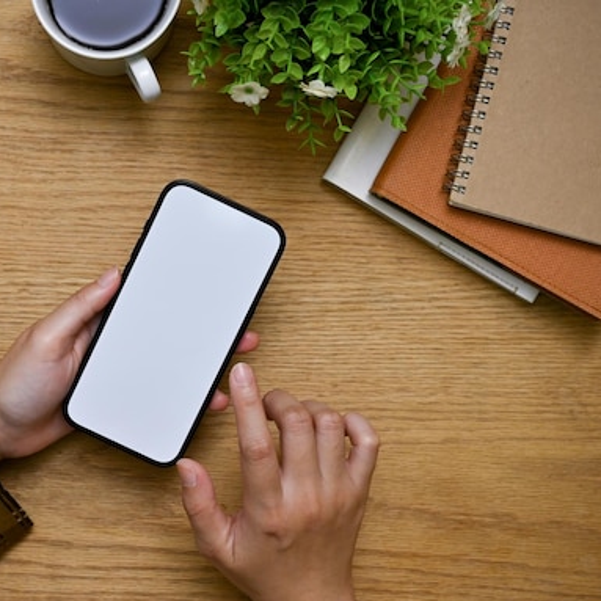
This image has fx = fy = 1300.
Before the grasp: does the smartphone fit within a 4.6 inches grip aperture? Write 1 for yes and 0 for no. 1
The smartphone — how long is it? About 5.4 inches
